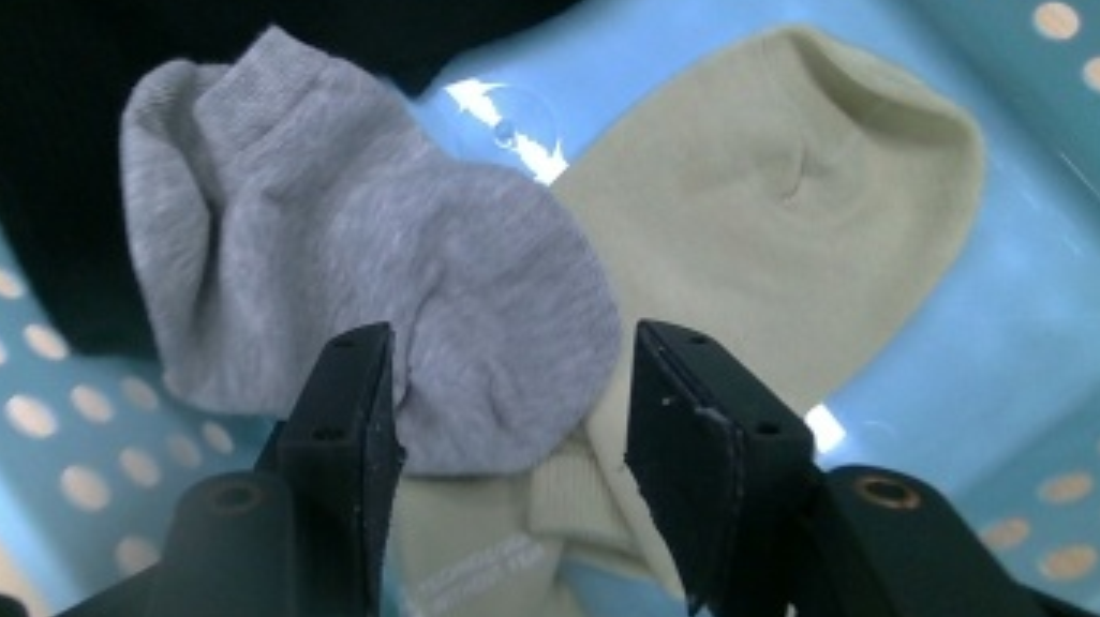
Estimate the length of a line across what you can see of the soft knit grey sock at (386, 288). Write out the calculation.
Actual size ≈ 11.0 cm
Opposite edges: (120, 161), (602, 391)
Apparent size = √((602 - 120)² + (391 - 161)²) = 534 px
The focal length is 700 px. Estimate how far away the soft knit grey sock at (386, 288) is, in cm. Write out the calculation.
Distance = focal length · actual size / apparent size = 700 · 11.0 / 534 = 14.4 cm
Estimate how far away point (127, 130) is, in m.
0.14
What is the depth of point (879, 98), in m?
0.15
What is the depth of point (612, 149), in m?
0.17
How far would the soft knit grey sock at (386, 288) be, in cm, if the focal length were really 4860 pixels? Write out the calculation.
Distance = focal length · actual size / apparent size = 4860 · 11.0 / 534 = 100.1 cm
